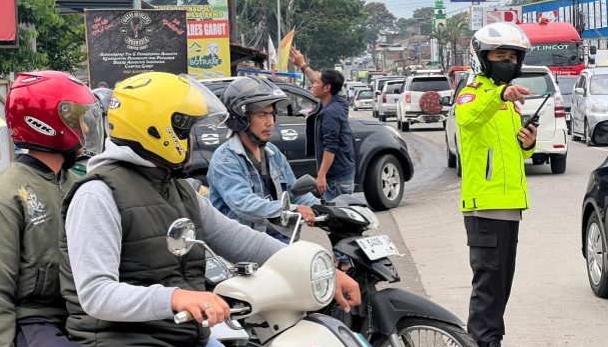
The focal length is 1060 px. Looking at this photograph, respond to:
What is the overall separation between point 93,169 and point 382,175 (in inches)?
445

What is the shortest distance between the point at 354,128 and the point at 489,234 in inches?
358

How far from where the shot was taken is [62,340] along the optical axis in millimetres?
3337

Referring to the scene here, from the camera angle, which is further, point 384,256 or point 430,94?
point 430,94

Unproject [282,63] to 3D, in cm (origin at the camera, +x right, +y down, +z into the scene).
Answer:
(-74, -389, 3744)

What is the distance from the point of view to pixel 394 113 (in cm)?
4435

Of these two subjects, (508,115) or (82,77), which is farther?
(82,77)

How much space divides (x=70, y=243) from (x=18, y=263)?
575 mm

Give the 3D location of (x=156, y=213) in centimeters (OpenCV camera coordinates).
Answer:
(-45, 12, 325)

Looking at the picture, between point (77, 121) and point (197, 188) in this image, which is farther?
point (197, 188)

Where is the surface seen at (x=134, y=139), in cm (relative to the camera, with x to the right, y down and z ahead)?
(-52, -10, 324)

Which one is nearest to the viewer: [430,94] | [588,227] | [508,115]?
[508,115]

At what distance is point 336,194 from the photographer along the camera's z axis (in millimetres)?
9265

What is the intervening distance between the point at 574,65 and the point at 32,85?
3191cm

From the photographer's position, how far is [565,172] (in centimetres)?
1845

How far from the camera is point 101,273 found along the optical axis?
3.03 metres

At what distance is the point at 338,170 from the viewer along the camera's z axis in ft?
30.7

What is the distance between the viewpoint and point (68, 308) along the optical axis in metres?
3.28

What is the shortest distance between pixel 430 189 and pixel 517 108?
11.3m

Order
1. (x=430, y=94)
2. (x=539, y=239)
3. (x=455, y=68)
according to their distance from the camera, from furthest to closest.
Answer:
(x=455, y=68)
(x=430, y=94)
(x=539, y=239)

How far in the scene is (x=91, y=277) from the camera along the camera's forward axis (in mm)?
3031

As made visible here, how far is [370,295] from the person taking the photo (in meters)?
4.82

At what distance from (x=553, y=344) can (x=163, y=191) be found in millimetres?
4331
